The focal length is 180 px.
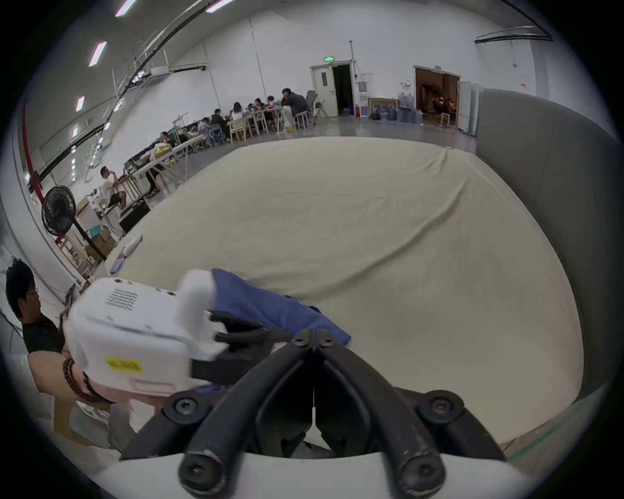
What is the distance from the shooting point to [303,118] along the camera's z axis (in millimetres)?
4163

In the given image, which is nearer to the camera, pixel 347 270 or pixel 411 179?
pixel 347 270

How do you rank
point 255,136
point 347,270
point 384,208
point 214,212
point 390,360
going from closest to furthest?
1. point 390,360
2. point 347,270
3. point 384,208
4. point 214,212
5. point 255,136

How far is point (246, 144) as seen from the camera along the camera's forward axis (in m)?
4.108

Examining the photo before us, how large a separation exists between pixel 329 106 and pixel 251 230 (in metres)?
6.894

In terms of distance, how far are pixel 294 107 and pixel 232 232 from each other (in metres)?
4.744

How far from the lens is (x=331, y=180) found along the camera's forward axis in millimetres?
669

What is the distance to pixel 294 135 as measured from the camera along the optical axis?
12.767 feet

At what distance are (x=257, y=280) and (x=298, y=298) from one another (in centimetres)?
10.6

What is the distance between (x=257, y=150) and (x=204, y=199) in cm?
70.1

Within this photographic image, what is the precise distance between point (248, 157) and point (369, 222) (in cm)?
107.8

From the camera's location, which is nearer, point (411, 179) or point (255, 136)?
point (411, 179)

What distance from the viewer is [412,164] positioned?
70.2 centimetres

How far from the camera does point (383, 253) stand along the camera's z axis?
38.5cm

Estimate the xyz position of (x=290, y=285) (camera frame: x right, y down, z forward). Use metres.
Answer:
(-0.044, 0.072, 0.365)

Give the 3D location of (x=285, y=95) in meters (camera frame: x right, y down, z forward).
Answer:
(-0.655, -3.851, 3.534)

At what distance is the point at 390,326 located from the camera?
27.7 centimetres

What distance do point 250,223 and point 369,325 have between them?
1.435 feet

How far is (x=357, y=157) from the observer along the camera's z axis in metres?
0.826

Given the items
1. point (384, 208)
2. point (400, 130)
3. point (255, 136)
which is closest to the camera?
point (384, 208)

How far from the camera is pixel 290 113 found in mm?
3839

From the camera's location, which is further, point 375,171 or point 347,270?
point 375,171

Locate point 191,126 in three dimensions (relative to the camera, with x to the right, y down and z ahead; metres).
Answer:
(-4.850, -4.979, 5.311)
